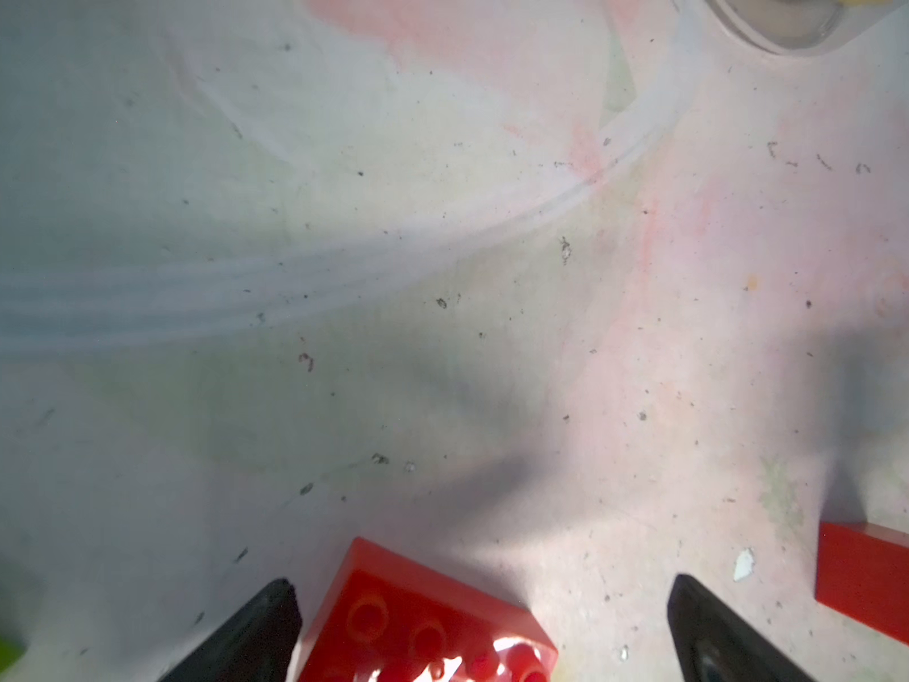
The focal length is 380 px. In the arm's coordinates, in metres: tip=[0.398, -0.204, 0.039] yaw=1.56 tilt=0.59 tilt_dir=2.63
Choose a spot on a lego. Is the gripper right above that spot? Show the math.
Lego: pixel (400, 626)
Where the gripper would land: (457, 541)
Offset right in the picture ≈ -0.020 m
Offset up in the picture ≈ -0.009 m
Picture right, in the arm's axes = (cos(yaw), sin(yaw)) = (cos(1.56), sin(1.56)) = (0.011, 1.000)
Picture up, in the arm's axes = (-sin(yaw), cos(yaw)) = (-1.000, 0.011)
Move = offset right × picture right + offset up × picture up = -0.020 × (0.011, 1.000) + (-0.009) × (-1.000, 0.011) = (0.009, -0.020) m
Target = tip + move = (0.398, -0.204) + (0.009, -0.020) = (0.407, -0.224) m
Length of the move = √(0.009² + (-0.020)²) = 0.022 m
Lined up (within 0.02 m)? 0.022 ≥ 0.02, so no
